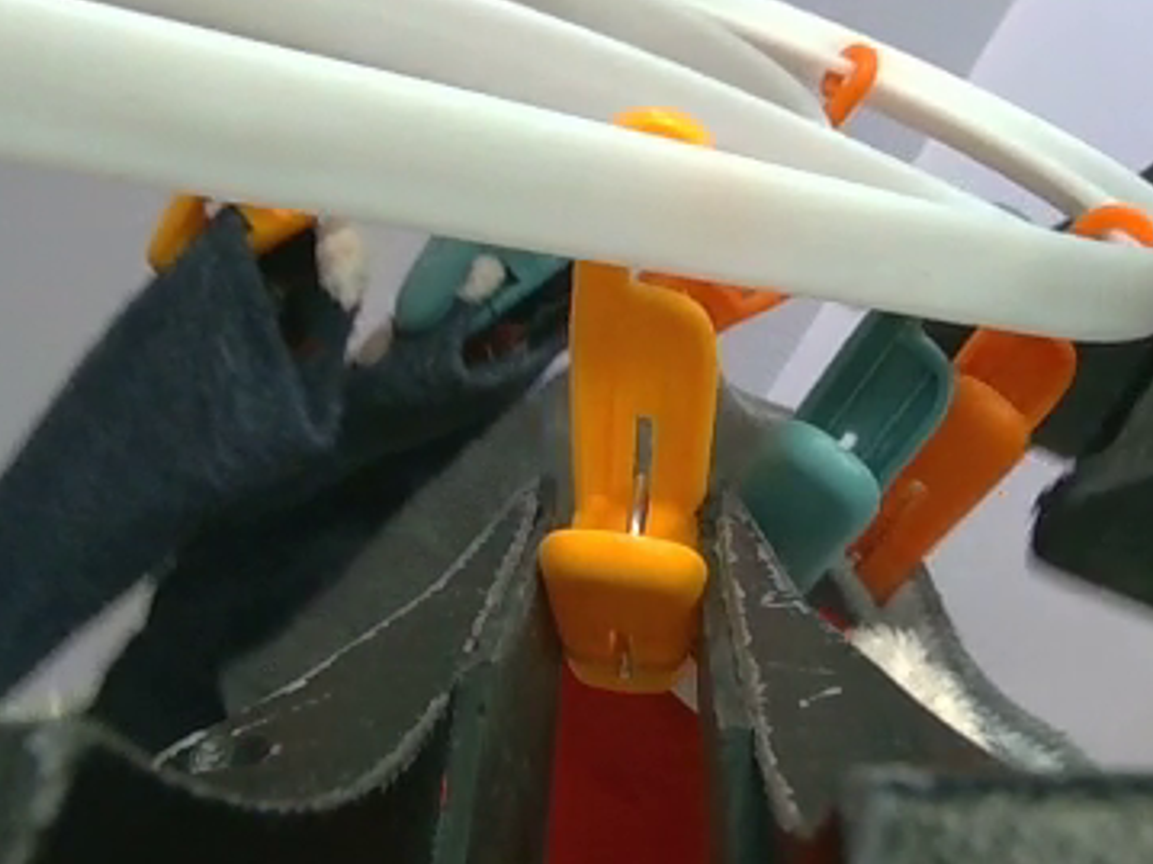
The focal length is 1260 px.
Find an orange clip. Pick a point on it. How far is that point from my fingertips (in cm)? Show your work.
Where the fingertips would meet: at (635, 521), depth ≈ 14.9 cm
Orange clip: at (621, 573), depth ≈ 13.0 cm
Forward = object depth - fingertip depth = 13.0 - 14.9 = -1.9 cm
Right of the fingertips ≈ -0.1 cm
Down from the fingertips ≈ 0.3 cm
Straight-line distance = √(forward² + right² + down²) = √((-1.9)² + (-0.1)² + 0.3²) = 1.9 cm
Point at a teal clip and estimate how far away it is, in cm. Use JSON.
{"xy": [823, 467], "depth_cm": 16.0}
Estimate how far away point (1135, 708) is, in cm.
79.8
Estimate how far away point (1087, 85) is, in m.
0.812
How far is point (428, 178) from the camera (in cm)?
10.1
